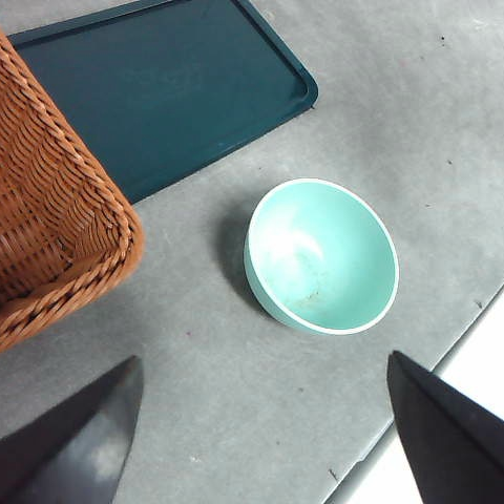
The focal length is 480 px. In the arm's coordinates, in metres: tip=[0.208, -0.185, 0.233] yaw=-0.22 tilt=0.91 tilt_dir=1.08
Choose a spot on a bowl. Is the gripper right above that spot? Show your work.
Bowl: at (320, 256)
Where the gripper would land: (160, 457)
Offset right in the image: about 0.118 m
Offset up in the image: about 0.160 m
Image right, in the arm's axes = (cos(yaw), sin(yaw)) = (cos(-0.22), sin(-0.22)) = (0.976, -0.218)
Image up, in the arm's axes = (-sin(yaw), cos(yaw)) = (0.218, 0.976)
Move = offset right * image right + offset up * image up = 0.118 * (0.976, -0.218) + 0.160 * (0.218, 0.976) = (0.150, 0.130) m
Target = tip + move = (0.208, -0.185) + (0.150, 0.130) = (0.358, -0.055) m
Distance to move = sqrt(0.150^2 + 0.130^2) = 0.198 m
Lined up (within 0.02 m)? 0.198 >= 0.02, so no
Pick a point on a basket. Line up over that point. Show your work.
Basket: at (19, 221)
Where the gripper would land: (160, 457)
Offset right in the image: about -0.108 m
Offset up in the image: about 0.139 m
Image right, in the arm's axes = (cos(yaw), sin(yaw)) = (cos(-0.22), sin(-0.22)) = (0.976, -0.218)
Image up, in the arm's axes = (-sin(yaw), cos(yaw)) = (0.218, 0.976)
Move = offset right * image right + offset up * image up = -0.108 * (0.976, -0.218) + 0.139 * (0.218, 0.976) = (-0.075, 0.159) m
Target = tip + move = (0.208, -0.185) + (-0.075, 0.159) = (0.133, -0.026) m
Distance to move = sqrt((-0.075)^2 + 0.159^2) = 0.176 m
Lined up before moving (within 0.02 m)? 0.176 >= 0.02, so no
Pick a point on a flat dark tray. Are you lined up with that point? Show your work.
Flat dark tray: at (164, 88)
Where the gripper would land: (160, 457)
Offset right in the image: about -0.029 m
Offset up in the image: about 0.289 m
Image right, in the arm's axes = (cos(yaw), sin(yaw)) = (cos(-0.22), sin(-0.22)) = (0.976, -0.218)
Image up, in the arm's axes = (-sin(yaw), cos(yaw)) = (0.218, 0.976)
Move = offset right * image right + offset up * image up = -0.029 * (0.976, -0.218) + 0.289 * (0.218, 0.976) = (0.035, 0.288) m
Target = tip + move = (0.208, -0.185) + (0.035, 0.288) = (0.243, 0.103) m
Distance to move = sqrt(0.035^2 + 0.288^2) = 0.290 m
Lined up (within 0.02 m)? 0.290 >= 0.02, so no
